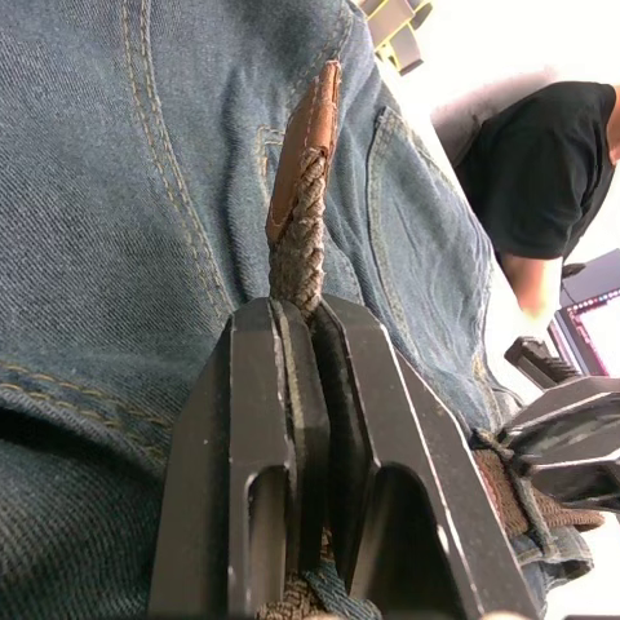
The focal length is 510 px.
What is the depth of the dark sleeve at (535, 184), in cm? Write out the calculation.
Physical span ~ 21.7 cm
Edge pixels: (521, 256), (546, 130)
Apparent span = sqrt((546 - 521)**2 + (256 - 130)**2) = 128 px
Depth = focal length * physical span / apparent span = 510 * 21.7 / 128 = 86.5 cm
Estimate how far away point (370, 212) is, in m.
0.274
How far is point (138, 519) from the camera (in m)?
0.087
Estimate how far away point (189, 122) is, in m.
0.165
